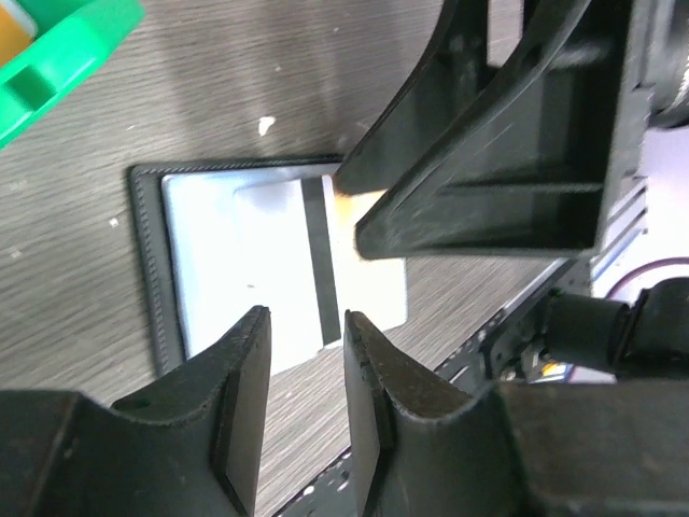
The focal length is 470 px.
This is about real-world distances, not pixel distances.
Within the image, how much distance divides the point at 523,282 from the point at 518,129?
0.952ft

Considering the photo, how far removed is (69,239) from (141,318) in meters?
0.042

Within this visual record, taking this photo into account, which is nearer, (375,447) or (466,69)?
(375,447)

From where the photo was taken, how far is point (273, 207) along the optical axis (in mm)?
210

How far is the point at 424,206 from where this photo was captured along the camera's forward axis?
0.160 m

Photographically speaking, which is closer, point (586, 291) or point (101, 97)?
point (101, 97)

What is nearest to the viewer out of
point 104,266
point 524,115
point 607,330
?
point 524,115

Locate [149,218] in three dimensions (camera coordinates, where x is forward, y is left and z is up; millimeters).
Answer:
(180, 78, 16)

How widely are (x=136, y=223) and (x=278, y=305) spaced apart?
0.074 meters

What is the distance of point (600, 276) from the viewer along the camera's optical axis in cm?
53.9

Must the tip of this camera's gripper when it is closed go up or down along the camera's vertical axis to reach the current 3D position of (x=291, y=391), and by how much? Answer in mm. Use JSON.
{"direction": "down", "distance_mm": 51}

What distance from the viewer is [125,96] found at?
0.559 feet

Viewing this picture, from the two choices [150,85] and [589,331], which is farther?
[589,331]

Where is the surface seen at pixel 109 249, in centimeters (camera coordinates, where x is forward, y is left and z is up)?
(17.2, 9.0, 0.4)

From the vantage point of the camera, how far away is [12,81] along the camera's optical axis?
0.278 ft

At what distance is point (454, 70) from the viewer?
213mm

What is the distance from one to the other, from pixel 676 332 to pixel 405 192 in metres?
0.287

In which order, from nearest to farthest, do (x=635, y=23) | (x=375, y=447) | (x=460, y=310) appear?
(x=375, y=447), (x=635, y=23), (x=460, y=310)

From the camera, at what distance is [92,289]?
169 mm

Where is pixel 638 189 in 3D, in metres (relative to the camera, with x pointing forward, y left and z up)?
(0.606, -0.368, 0.087)

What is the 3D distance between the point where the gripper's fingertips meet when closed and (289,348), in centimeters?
8.0

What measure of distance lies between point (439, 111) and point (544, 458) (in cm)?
20.6

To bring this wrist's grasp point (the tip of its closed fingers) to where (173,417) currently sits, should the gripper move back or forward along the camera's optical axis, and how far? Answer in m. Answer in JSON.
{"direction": "back", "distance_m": 0.086}

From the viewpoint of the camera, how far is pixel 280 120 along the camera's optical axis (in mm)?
221

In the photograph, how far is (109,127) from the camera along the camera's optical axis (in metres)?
0.167

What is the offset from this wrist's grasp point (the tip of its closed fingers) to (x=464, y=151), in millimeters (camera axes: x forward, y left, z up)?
(2, -51, 53)

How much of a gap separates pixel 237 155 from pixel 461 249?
4.21 inches
